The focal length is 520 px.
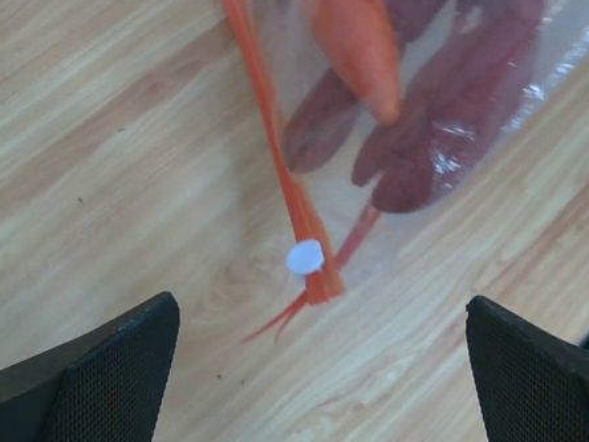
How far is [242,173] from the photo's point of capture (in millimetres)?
264

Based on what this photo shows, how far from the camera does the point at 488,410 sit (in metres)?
0.12

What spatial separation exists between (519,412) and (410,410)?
183 millimetres

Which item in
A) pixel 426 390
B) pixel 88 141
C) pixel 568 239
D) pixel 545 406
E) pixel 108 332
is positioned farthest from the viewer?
pixel 568 239

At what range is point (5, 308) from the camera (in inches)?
9.28

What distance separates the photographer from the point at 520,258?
0.977 feet

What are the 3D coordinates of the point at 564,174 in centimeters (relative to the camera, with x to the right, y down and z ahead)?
(16.6, -2.9, 30.9)

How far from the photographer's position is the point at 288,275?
0.870 feet

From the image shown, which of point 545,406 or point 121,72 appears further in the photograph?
point 121,72

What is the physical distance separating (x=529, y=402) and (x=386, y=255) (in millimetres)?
180

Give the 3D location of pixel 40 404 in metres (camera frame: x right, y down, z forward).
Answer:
(-0.039, 0.028, 0.079)

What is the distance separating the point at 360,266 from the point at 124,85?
0.15m

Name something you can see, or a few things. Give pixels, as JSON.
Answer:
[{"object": "orange carrot", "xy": [349, 15]}, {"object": "dark-red lobster", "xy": [449, 69]}]

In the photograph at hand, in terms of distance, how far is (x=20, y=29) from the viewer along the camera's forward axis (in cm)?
24.6

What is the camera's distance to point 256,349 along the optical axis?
259mm

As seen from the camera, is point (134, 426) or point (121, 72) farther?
point (121, 72)

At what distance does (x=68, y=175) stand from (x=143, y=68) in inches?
2.47

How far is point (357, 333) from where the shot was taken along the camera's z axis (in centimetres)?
27.2
